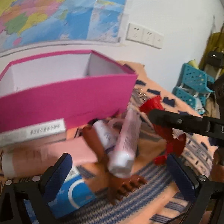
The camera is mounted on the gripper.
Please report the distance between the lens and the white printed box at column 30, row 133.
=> 13 cm from the camera.
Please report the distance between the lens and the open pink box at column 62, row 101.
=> 19 cm from the camera.
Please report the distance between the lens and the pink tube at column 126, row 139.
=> 18 cm from the camera.
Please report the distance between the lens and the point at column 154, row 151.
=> 23 cm from the camera.
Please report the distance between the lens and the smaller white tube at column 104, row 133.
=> 21 cm from the camera.
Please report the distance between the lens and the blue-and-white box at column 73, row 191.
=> 12 cm from the camera.
